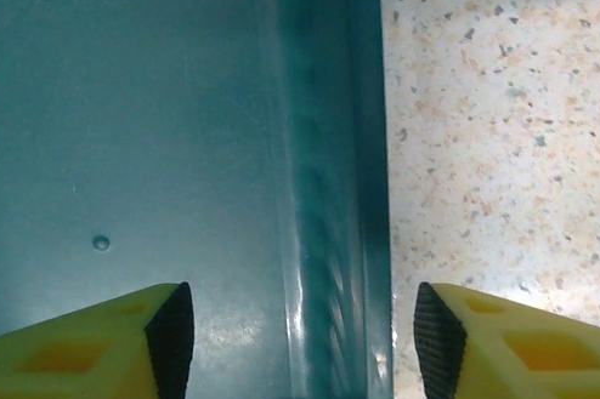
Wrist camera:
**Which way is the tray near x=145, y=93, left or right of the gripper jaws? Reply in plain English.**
Measured against the claw, the tray near x=145, y=93 lies left.

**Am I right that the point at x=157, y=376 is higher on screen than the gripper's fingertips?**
No.

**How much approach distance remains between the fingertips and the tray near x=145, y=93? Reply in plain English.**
Looking down the gripper's axis, the fingertips are behind the tray near x=145, y=93 by 67 millimetres.

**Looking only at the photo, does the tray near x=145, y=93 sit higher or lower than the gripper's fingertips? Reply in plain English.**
The tray near x=145, y=93 is higher in the photo.

